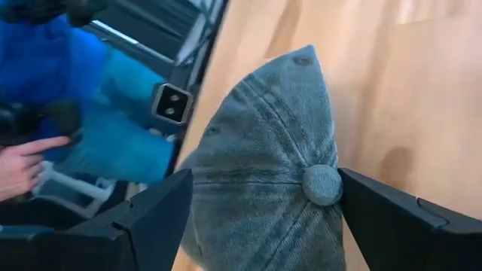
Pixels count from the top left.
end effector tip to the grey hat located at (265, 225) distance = 21 mm
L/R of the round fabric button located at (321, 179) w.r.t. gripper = right
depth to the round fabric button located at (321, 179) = 97 mm
